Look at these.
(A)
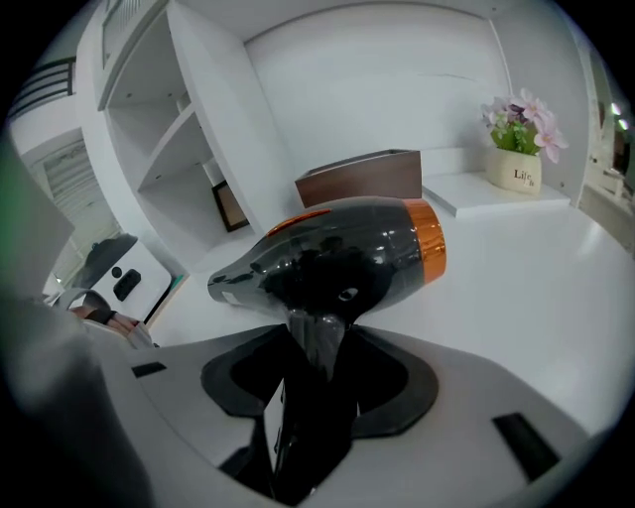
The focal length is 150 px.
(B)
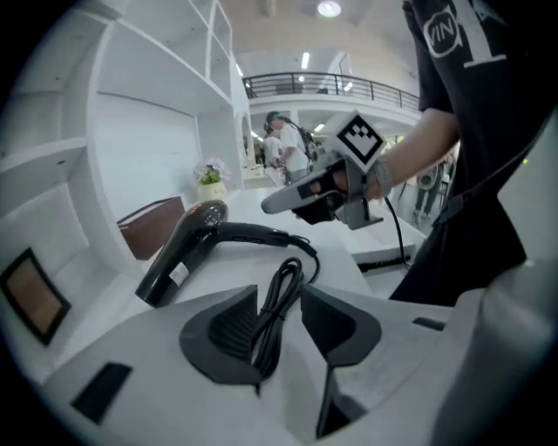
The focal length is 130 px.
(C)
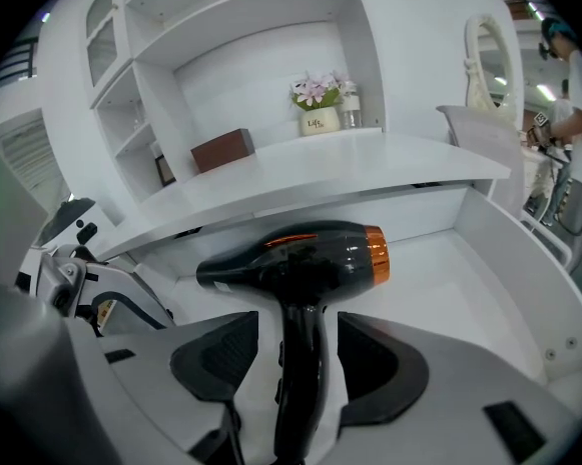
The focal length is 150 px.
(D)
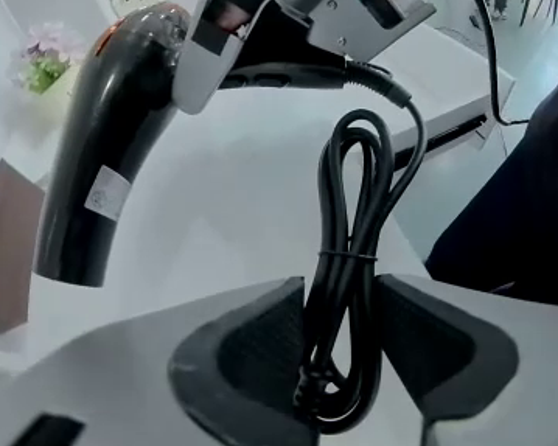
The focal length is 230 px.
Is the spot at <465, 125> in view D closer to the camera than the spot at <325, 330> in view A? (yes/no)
no
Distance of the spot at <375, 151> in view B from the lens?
13.3 centimeters
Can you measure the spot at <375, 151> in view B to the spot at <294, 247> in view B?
20.1 centimeters
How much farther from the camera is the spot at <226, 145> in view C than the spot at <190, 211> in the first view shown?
13.6 centimeters
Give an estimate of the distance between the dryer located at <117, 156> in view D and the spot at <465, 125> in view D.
39.3 centimeters
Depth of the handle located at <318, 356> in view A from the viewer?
8.6 centimeters
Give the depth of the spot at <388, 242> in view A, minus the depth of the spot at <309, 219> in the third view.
-9.6 centimeters
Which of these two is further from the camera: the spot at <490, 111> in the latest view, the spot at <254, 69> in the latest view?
the spot at <490, 111> in the latest view
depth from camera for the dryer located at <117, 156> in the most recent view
14.2 centimeters
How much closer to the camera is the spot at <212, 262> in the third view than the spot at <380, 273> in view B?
11.6 centimeters
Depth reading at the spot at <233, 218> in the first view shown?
43.1 centimeters
